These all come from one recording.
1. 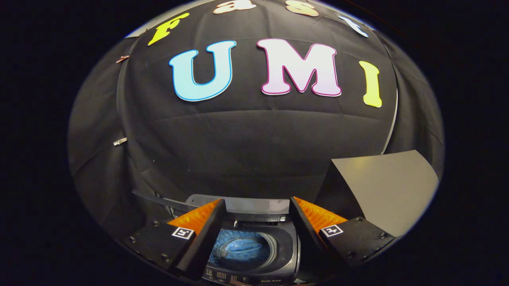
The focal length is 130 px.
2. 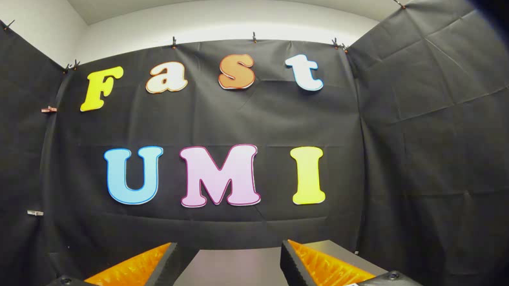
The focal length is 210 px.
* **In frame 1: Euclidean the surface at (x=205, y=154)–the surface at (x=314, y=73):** 26.2 inches
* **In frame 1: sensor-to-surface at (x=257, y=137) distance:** 22.3 inches
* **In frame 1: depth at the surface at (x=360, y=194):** 5.2 inches
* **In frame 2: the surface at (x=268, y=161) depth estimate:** 37.5 inches
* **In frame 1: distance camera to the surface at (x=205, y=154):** 24.6 inches
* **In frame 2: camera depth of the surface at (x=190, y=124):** 38.8 inches
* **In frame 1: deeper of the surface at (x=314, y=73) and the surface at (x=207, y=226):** the surface at (x=314, y=73)
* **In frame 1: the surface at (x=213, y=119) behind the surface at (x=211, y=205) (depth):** 16.3 inches
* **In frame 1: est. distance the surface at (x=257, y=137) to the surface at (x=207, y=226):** 19.8 inches
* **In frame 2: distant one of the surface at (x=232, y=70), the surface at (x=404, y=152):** the surface at (x=232, y=70)
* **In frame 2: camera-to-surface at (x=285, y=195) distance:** 35.8 inches
